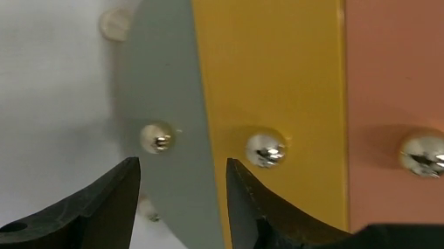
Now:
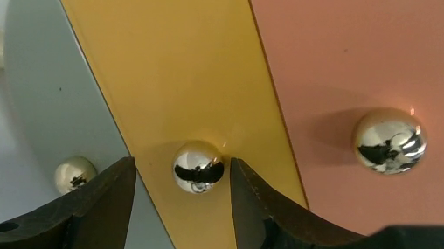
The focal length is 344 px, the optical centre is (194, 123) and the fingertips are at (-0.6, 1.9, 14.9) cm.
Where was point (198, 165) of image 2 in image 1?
[265, 147]
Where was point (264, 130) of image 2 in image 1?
[328, 129]
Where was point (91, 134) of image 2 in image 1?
[181, 106]
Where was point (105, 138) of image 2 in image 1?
[189, 114]
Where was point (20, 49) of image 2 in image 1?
[145, 27]
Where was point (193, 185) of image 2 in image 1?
[258, 161]
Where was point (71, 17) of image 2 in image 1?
[196, 14]
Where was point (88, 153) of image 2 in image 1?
[172, 122]
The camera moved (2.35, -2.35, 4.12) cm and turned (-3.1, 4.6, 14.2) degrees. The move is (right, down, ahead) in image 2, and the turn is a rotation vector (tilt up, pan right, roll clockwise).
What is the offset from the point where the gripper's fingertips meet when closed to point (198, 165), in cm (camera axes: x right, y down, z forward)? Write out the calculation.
Same point in image 1: (265, 147)
Lens distortion: small
With the camera's turn undone = (265, 147) rotated by (3.1, -4.6, -14.2) degrees = (238, 114)
Parallax in y = 114 - 165 = -51 px
Pixels from centre = 114 - 123 = -9 px
Depth = (focal length * move down - pixels from centre * move ahead) / parallax = (344 * (-2.35) - (-9) * 4.12) / (-51) = (-808.4 - (-37.08)) / (-51) = -771.32 / (-51) = 15.1 cm
Right of the camera = (x - centre x) * depth / focal length = (198 - 194) * 15.1 / 344 = 0.2 cm
Down from the camera = (y - centre y) * depth / focal length = (165 - 123) * 15.1 / 344 = 1.8 cm
Offset = (right, down, depth) - fingertips = (0.2, 1.8, 15.1) - (-0.6, 1.9, 14.9) = (0.8, -0.1, 0.2) cm
If I closed now, would that point be between the fingertips? yes
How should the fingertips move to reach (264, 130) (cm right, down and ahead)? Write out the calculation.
Same point in image 1: (328, 129)
Lens distortion: small
With the camera's turn undone = (328, 129) rotated by (3.1, -4.6, -14.2) degrees = (293, 82)
Parallax in y = 82 - 130 = -48 px
Pixels from centre = 82 - 123 = -41 px
Depth = (focal length * move down - pixels from centre * move ahead) / parallax = (344 * (-2.35) - (-41) * 4.12) / (-48) = (-808.4 - (-168.92)) / (-48) = -639.48 / (-48) = 13.3 cm
Right of the camera = (x - centre x) * depth / focal length = (264 - 194) * 13.3 / 344 = 2.7 cm
Down from the camera = (y - centre y) * depth / focal length = (130 - 123) * 13.3 / 344 = 0.3 cm
Offset = (right, down, depth) - fingertips = (2.7, 0.3, 13.3) - (-0.6, 1.9, 14.9) = (3.3, -1.6, -1.6) cm
If I closed now, would that point be between the fingertips? no
